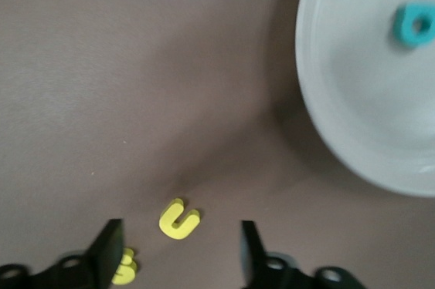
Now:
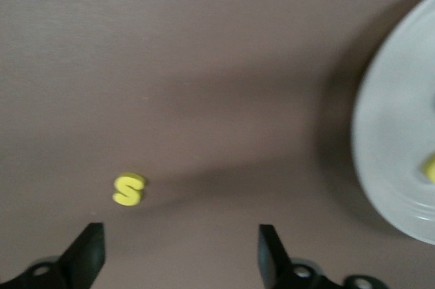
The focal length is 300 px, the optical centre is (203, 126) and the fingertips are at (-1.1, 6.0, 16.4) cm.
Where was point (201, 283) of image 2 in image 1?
out of view
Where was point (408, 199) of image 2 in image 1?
[395, 153]
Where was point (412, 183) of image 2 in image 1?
[389, 131]
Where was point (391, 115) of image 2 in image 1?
[342, 62]
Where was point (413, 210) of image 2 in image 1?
[408, 160]
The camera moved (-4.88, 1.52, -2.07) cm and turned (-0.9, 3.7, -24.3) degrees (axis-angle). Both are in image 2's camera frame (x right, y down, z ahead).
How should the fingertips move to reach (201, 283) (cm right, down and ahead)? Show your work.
Same point in image 1: out of view, so can't triangulate
Depth: about 25.5 cm
Right of the camera: about -0.2 cm
Down from the camera: about 13.5 cm
Offset = (right, down, depth) - fingertips = (-0.2, 13.5, 25.5) - (-1.1, 6.0, 16.4) = (0.9, 7.5, 9.1) cm
Between the fingers? no
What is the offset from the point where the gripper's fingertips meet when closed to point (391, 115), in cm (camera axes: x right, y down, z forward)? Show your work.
Same point in image 1: (342, 62)
Lens distortion: small
With the camera's turn undone = (342, 62) rotated by (0.9, -3.7, 24.3) degrees = (334, 116)
Parallax in x = 334 - 391 = -57 px
Pixels from centre = 334 - 203 = 131 px
Depth = (focal length * move right - pixels from centre * move ahead) / parallax = (300 * (-4.88) - 131 * (-2.07)) / (-57) = (-1464 - (-271.17)) / (-57) = -1192.83 / (-57) = 20.9 cm
Right of the camera = (x - centre x) * depth / focal length = (391 - 203) * 20.9 / 300 = 13.1 cm
Down from the camera = (y - centre y) * depth / focal length = (115 - 126) * 20.9 / 300 = -0.8 cm
Offset = (right, down, depth) - fingertips = (13.1, -0.8, 20.9) - (-1.1, 6.0, 16.4) = (14.2, -6.8, 4.5) cm
Between the fingers? no
